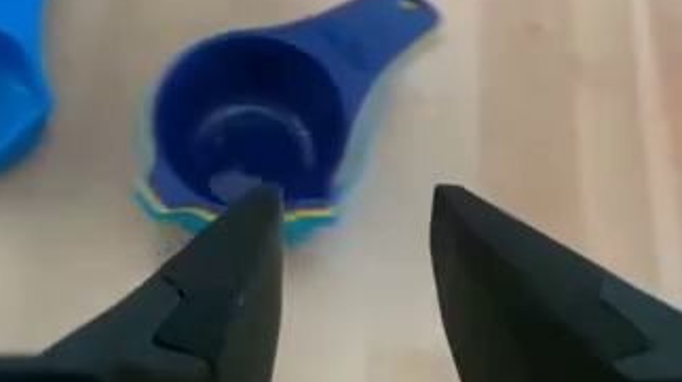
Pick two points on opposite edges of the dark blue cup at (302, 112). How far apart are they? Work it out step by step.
Real size ≈ 8.0 cm
Edges: (184, 51), (367, 146)
Size in the image = √((367 − 184)² + (146 − 51)²) = 206 px
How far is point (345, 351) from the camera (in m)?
0.281
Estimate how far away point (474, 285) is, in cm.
8.1
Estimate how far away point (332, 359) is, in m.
0.279
